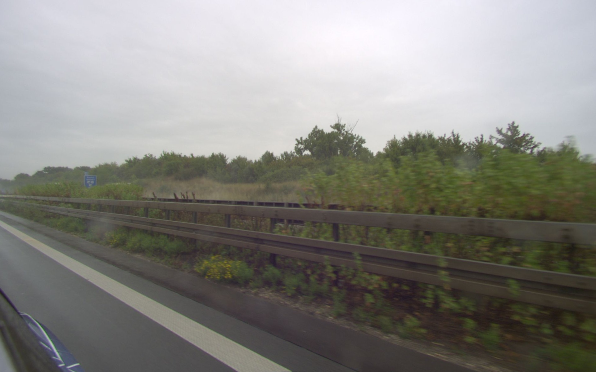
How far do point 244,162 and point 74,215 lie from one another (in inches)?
2258

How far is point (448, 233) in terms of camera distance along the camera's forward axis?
343 cm

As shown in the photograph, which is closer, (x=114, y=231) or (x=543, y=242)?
(x=543, y=242)

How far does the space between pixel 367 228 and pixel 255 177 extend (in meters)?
56.5

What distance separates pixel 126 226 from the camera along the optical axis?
8.73 m

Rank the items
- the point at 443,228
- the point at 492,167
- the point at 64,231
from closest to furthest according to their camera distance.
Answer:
the point at 443,228
the point at 64,231
the point at 492,167

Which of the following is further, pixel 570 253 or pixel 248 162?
pixel 248 162

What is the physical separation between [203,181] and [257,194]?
82.7ft

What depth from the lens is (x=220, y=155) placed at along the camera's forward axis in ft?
239

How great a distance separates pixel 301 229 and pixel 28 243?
26.5 feet

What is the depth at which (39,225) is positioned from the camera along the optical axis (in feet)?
47.8

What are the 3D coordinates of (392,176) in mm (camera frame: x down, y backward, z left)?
(-935, -36199, -11624)

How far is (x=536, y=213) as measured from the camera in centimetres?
306

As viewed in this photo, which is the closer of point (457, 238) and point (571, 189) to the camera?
point (571, 189)

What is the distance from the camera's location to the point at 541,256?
2.95 m

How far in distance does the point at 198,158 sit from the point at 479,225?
72.3 meters

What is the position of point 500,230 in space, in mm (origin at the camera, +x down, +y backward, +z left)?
(449, -3114, -2086)

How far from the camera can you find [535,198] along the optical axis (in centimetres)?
302

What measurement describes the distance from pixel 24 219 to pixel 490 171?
38097 millimetres

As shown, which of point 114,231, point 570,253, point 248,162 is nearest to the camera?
point 570,253

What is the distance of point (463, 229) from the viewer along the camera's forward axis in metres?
3.29

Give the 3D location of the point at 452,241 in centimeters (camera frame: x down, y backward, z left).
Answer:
(62, -350, -179)

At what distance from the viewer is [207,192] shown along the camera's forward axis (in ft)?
170
